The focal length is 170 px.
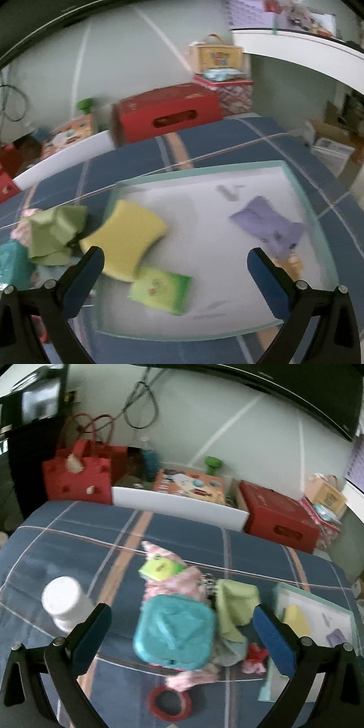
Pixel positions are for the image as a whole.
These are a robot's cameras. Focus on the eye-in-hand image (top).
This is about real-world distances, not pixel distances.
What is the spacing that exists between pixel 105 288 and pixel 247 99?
752 mm

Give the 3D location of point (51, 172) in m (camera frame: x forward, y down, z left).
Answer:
(0.430, -0.041, 0.412)

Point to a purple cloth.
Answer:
(269,226)

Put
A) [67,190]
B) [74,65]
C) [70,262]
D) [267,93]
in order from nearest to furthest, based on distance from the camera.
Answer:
[70,262] < [67,190] < [74,65] < [267,93]

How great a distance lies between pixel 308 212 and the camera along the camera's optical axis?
0.631 feet

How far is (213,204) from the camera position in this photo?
257mm

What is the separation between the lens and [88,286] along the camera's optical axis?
7.1 centimetres

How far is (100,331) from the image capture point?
134mm

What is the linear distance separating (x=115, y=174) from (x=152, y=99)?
0.35m

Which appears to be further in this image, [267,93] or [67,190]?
[267,93]

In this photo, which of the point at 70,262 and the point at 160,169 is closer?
the point at 70,262

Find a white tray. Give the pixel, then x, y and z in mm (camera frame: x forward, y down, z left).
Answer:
(199, 178), at (285, -5, -29)

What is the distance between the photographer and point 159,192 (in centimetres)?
28.6

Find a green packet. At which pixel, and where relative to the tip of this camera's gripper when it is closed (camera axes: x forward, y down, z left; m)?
(161,290), offset (0.032, 0.068, 0.016)

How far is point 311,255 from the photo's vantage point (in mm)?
169

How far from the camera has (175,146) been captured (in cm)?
38.7

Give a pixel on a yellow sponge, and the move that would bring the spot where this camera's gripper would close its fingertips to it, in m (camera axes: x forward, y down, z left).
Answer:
(129,238), offset (0.064, 0.018, 0.057)

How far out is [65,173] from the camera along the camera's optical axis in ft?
1.30

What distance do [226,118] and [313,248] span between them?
1.873ft

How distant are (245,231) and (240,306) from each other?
101mm

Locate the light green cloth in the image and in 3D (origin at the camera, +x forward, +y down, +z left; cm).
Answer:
[56,232], at (20.1, 7.2, 19.0)

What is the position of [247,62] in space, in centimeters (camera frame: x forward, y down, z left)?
(58.9, -53.4, -29.2)
